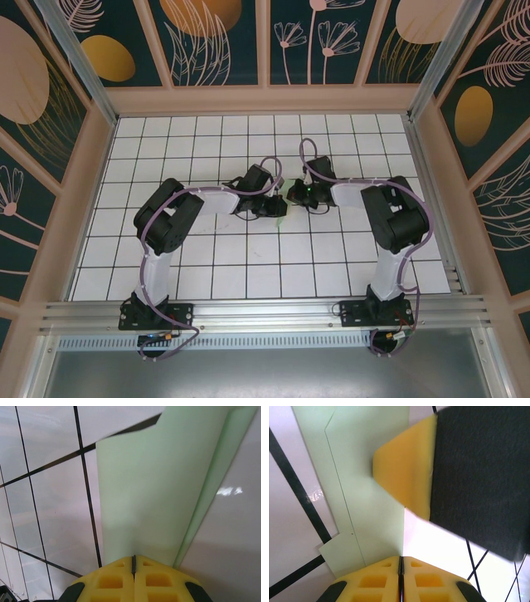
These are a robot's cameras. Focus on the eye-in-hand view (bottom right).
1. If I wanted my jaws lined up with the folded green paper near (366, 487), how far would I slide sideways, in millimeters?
Around 18mm left.
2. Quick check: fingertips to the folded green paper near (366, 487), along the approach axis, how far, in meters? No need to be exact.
0.01m more.
